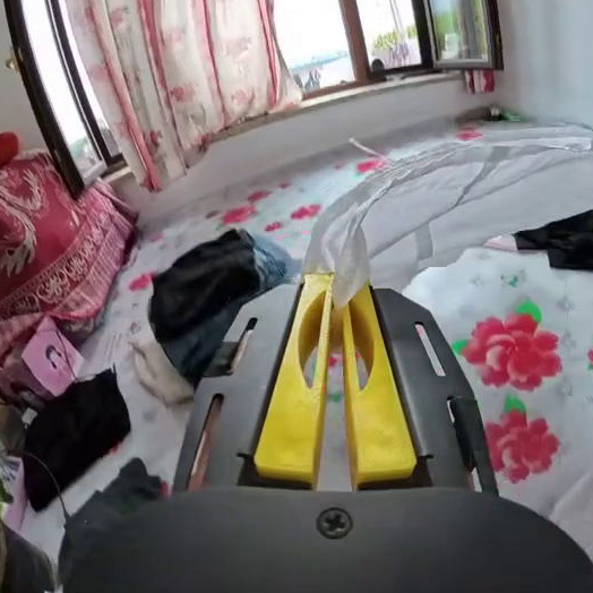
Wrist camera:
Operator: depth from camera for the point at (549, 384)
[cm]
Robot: 47.5 cm
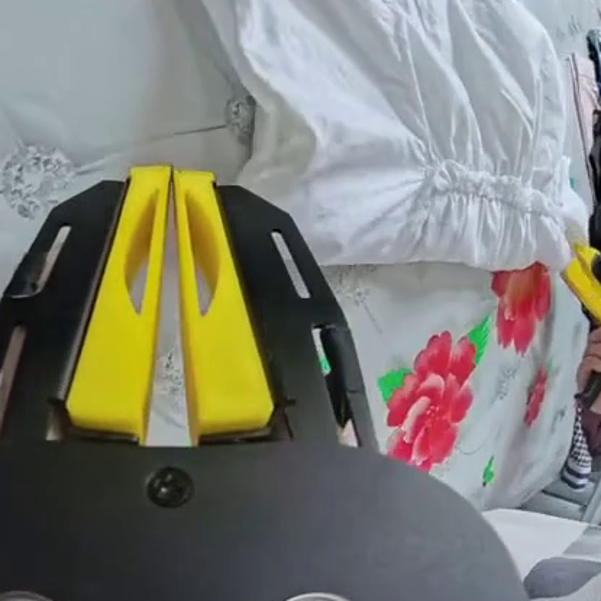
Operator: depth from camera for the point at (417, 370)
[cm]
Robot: 34.9 cm
